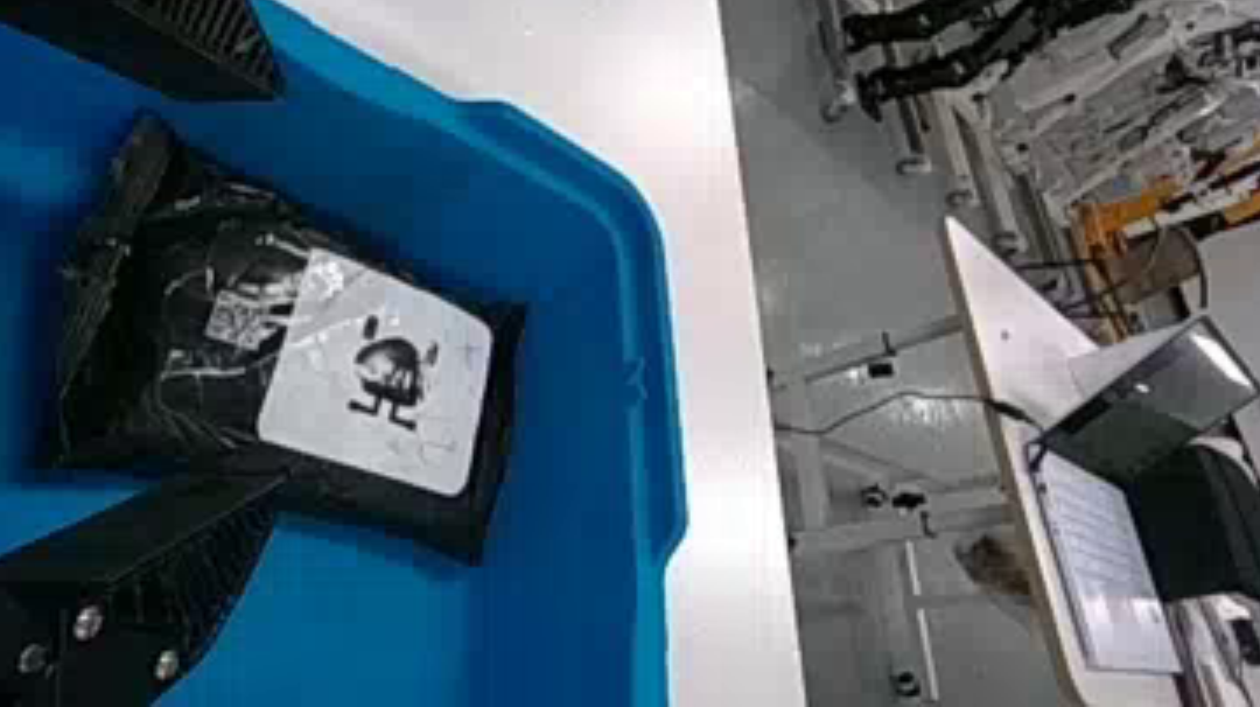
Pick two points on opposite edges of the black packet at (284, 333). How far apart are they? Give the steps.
Physical span ≈ 13.6 cm
Edges: (69, 283), (512, 386)
Span in the image = √((512 - 69)² + (386 - 283)²) = 455 px
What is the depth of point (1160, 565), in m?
1.06
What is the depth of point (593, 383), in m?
0.25
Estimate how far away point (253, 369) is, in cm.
19.5
